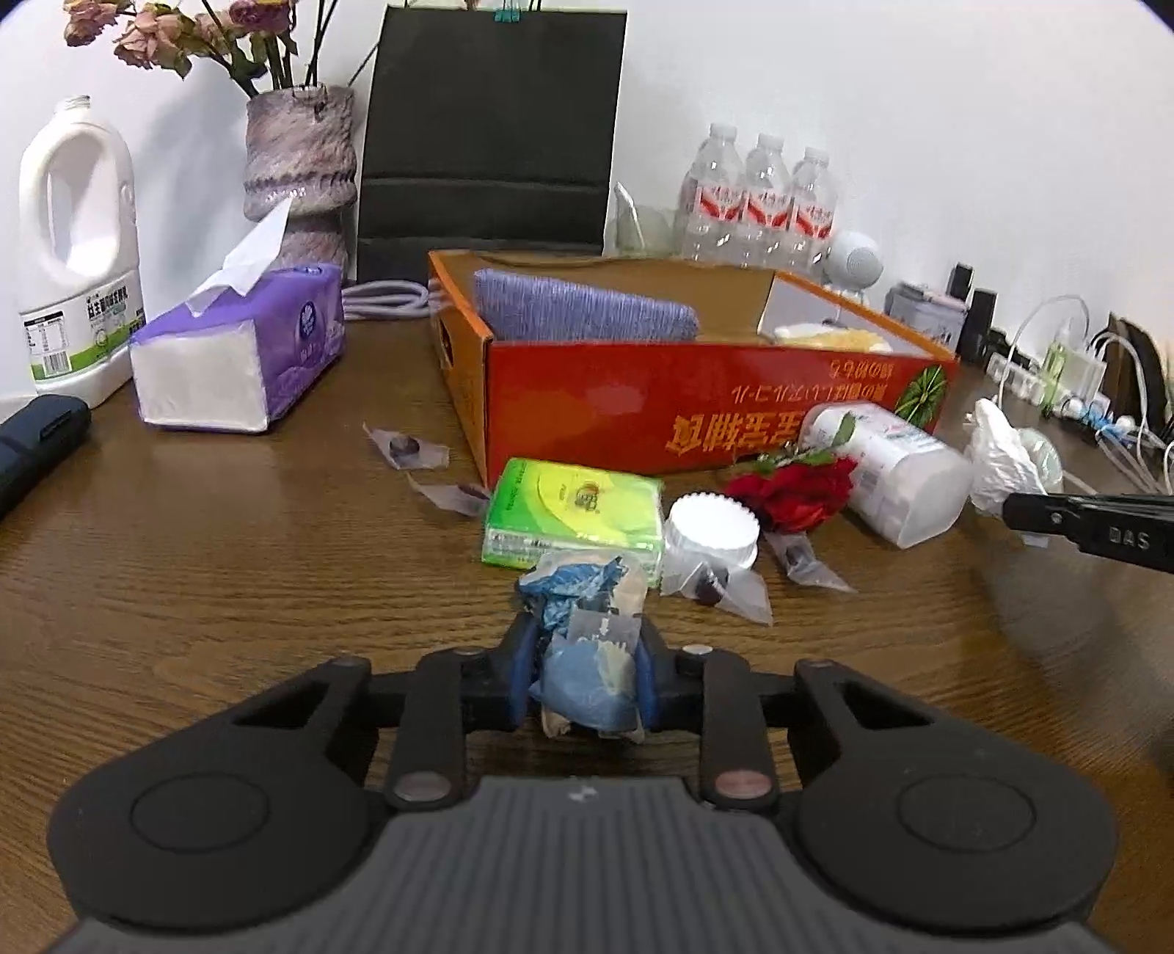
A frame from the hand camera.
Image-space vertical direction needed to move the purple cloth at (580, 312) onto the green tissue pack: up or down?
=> Down
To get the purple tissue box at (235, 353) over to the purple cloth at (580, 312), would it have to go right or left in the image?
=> Right
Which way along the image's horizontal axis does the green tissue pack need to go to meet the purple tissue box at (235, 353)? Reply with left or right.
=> Left
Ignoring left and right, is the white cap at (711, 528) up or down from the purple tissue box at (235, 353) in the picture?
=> Down
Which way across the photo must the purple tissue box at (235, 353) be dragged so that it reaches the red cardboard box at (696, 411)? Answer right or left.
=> Right
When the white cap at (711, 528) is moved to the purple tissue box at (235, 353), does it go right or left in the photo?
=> Left
